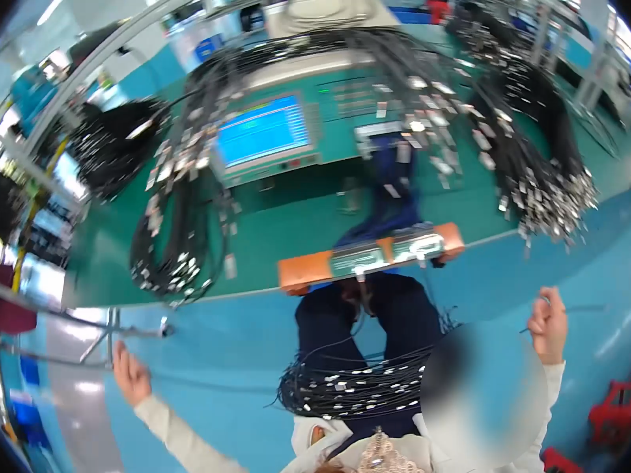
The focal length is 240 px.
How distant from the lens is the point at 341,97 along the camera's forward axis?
0.312 meters

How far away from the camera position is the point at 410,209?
1.382ft

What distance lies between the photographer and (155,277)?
0.477 metres

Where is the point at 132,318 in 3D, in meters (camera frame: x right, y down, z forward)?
(-1.020, 0.460, 1.010)

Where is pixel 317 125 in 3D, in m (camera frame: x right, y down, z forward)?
(0.002, -0.175, 0.356)

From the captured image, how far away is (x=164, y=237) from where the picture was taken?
1.724 feet

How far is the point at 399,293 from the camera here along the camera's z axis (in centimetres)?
56.6

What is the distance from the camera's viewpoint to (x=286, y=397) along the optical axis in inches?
19.03

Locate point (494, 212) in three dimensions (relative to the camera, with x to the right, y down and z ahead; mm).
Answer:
(369, -48, 398)

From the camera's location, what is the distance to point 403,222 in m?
0.418

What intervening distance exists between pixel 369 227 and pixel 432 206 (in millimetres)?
128

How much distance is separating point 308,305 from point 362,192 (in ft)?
0.942

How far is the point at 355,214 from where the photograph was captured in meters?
0.456

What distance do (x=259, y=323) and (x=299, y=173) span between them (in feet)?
4.610

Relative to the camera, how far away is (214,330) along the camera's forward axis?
4.587 feet

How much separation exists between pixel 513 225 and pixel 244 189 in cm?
59.9
